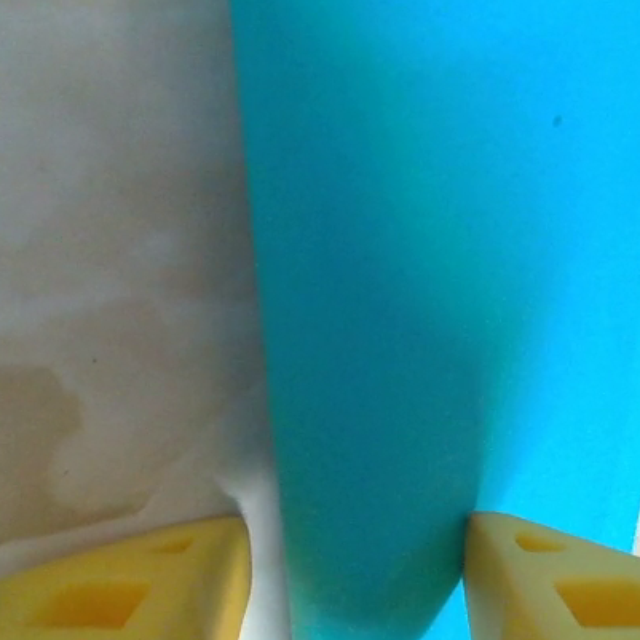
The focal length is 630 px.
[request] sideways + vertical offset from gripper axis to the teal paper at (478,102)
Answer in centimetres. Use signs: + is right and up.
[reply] (1.7, 6.0)
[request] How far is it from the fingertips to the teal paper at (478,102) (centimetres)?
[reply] 6.5
